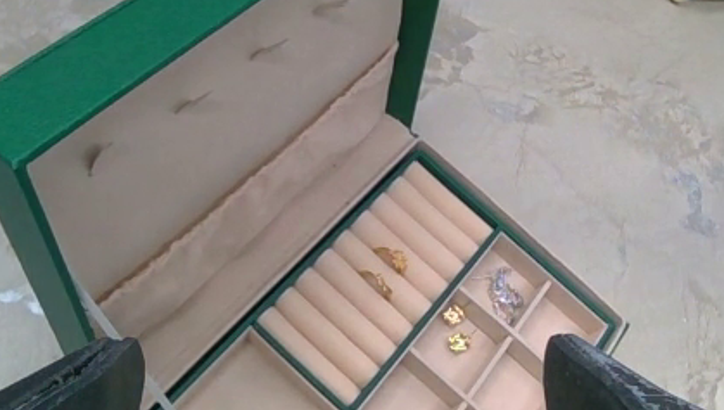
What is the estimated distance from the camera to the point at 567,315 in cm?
43.3

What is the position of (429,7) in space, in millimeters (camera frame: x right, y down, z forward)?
(34, -99, 377)

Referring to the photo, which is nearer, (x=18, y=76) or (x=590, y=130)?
(x=18, y=76)

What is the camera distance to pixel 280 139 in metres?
0.348

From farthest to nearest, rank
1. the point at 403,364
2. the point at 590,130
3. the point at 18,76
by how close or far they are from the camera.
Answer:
the point at 590,130 > the point at 403,364 > the point at 18,76

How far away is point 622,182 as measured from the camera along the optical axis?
55.8 centimetres

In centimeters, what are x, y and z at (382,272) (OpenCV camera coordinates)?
(1.2, 3.6, 39.8)

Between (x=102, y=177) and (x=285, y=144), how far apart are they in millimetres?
117

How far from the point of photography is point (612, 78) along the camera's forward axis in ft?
1.993

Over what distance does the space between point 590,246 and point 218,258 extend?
0.932 ft

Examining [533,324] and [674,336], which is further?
[674,336]

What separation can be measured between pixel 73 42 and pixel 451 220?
0.257 m

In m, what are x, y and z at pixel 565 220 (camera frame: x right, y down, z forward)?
(0.145, 0.011, 0.524)

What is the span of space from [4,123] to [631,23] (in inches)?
22.62

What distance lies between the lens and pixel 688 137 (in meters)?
0.603

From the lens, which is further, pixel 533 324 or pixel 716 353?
pixel 716 353

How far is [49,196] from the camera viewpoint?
0.760 ft

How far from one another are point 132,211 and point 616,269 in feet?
1.183

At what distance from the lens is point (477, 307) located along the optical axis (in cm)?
40.7

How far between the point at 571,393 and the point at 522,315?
29.6 centimetres

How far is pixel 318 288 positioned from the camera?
0.382m

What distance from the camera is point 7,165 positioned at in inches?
7.68

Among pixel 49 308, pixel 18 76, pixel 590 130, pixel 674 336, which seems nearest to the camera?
pixel 18 76
